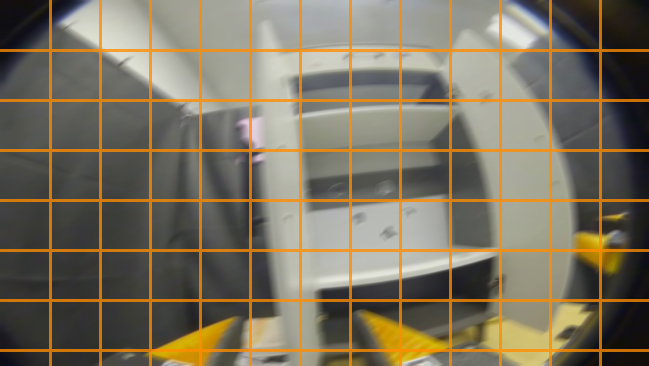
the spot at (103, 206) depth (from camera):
24.4 in
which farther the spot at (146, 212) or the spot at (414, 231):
the spot at (146, 212)
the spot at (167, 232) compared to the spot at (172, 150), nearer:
the spot at (167, 232)
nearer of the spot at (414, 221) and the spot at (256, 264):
the spot at (414, 221)
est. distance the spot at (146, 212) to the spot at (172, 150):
20.7 in
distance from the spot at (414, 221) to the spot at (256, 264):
33.7 in
